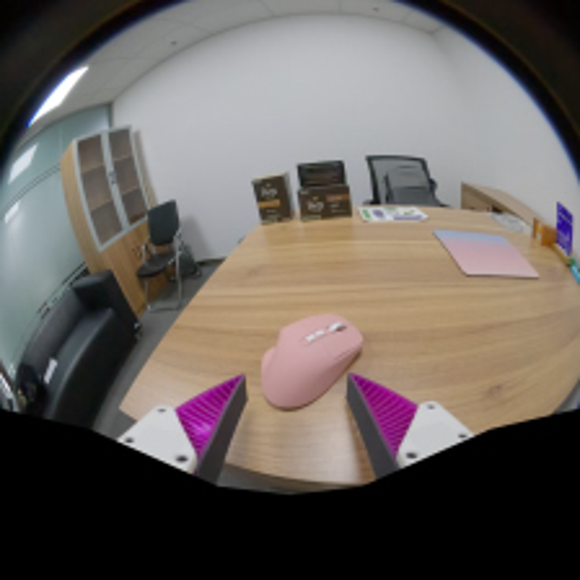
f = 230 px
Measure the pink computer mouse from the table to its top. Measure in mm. 39
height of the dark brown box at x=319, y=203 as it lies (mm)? 85
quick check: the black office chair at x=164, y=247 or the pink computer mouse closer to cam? pink computer mouse
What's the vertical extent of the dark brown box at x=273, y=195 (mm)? 130
